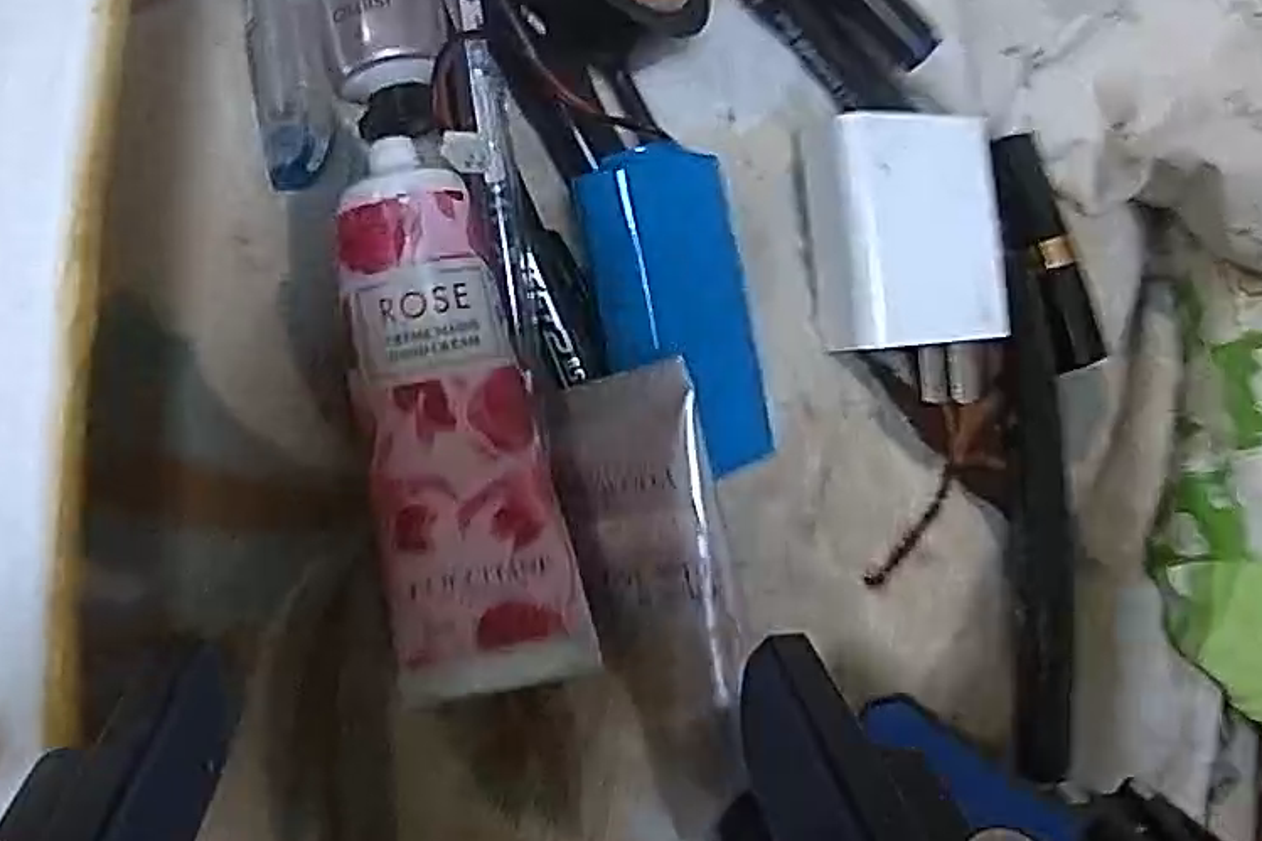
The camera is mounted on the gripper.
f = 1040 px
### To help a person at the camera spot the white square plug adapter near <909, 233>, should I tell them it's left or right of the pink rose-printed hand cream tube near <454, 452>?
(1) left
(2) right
2

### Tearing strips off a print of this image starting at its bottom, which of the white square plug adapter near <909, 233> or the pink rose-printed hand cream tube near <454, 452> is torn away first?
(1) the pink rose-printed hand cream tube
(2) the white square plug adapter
1

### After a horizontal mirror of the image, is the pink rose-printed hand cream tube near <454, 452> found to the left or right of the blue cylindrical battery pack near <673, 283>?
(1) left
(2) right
2

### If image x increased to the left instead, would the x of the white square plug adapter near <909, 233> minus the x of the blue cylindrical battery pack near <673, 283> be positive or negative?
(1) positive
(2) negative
2

